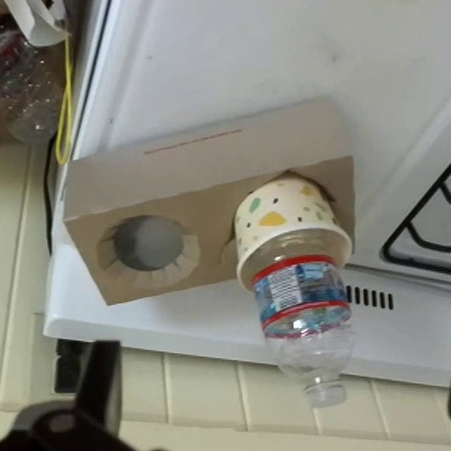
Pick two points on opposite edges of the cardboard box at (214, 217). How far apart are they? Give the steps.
Actual span ≈ 12.5 cm
Edges: (193, 131), (230, 279)
Span in pixels = √((230 - 193)² + (279 - 131)²) = 153 px
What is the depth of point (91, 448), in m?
0.108
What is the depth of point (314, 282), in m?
0.425
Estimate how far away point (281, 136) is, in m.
0.461
